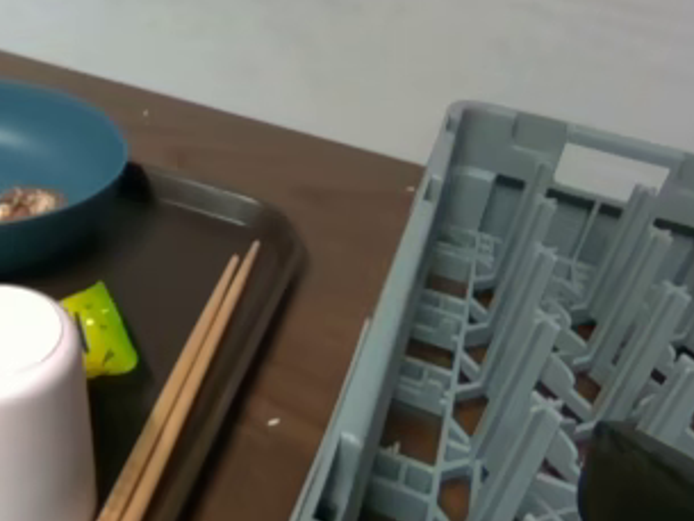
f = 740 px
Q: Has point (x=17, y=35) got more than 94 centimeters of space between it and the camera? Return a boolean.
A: False
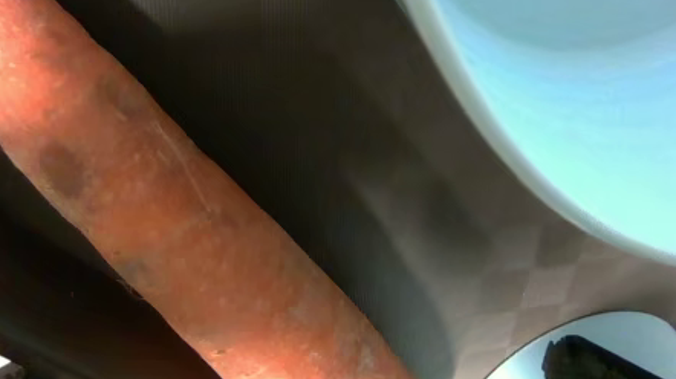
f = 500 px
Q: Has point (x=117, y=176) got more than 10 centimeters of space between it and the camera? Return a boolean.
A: False
